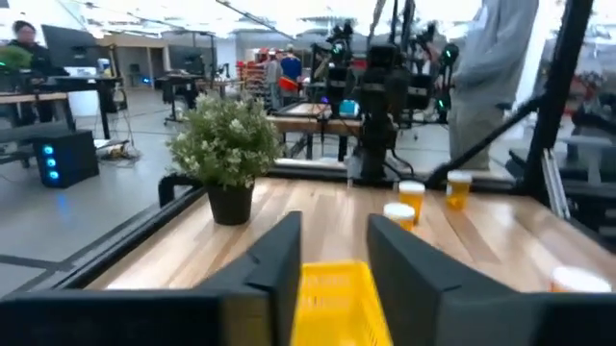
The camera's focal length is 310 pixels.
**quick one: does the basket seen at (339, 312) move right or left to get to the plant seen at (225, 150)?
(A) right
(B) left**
B

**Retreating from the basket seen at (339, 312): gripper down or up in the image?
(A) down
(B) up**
B

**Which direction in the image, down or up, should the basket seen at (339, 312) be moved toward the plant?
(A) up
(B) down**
A

